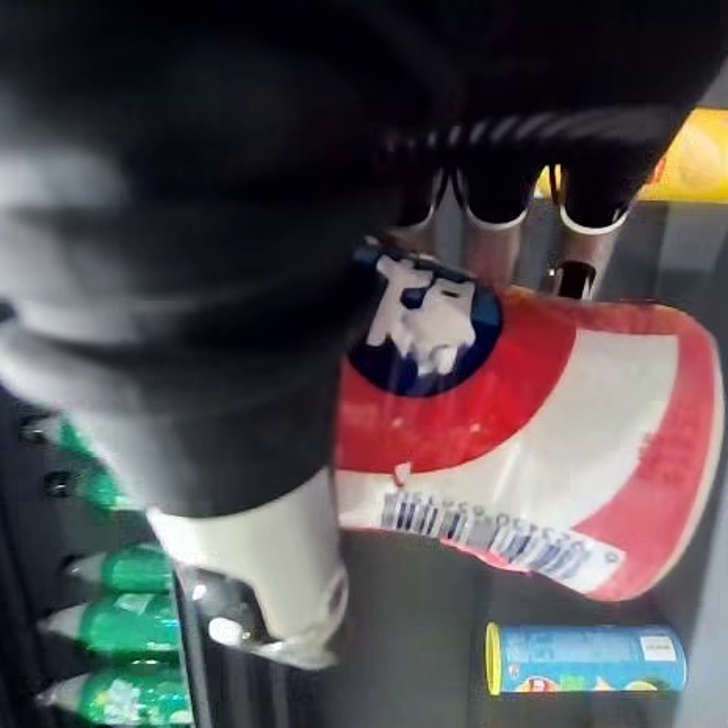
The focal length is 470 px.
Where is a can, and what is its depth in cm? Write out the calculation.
Position in the image: (529, 658)
Opposite edges: (486, 658), (684, 658)
Span in the image = 684 - 486 = 198 px
Physical span ≈ 20.8 cm
Distance from the camera = focal length * physical span / span in the image = 470 * 20.8 / 198 = 49.4 cm
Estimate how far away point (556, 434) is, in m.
0.09
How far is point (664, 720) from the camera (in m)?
0.54
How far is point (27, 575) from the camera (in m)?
0.60
